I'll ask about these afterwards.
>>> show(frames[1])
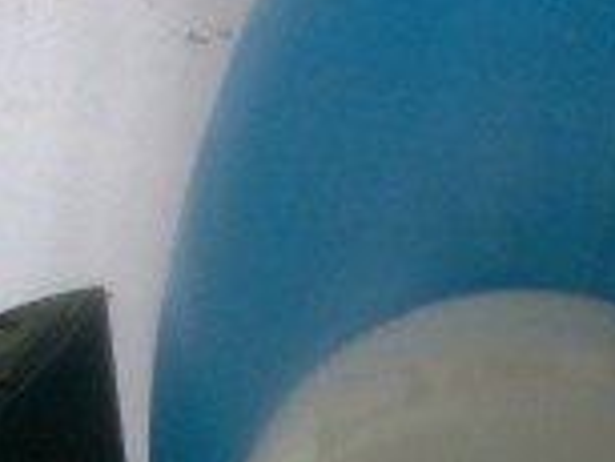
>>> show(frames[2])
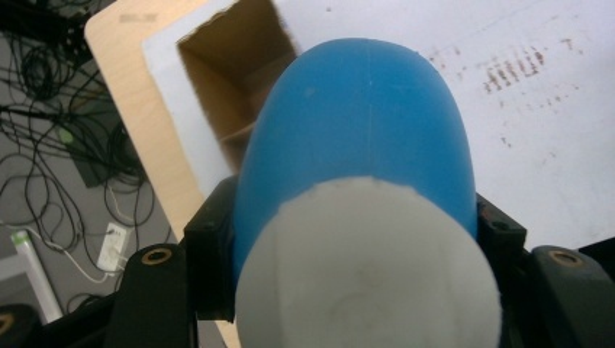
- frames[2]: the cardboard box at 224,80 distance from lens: 37.9cm
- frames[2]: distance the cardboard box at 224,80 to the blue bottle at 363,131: 34.6cm
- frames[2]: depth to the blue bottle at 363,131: 6.9cm
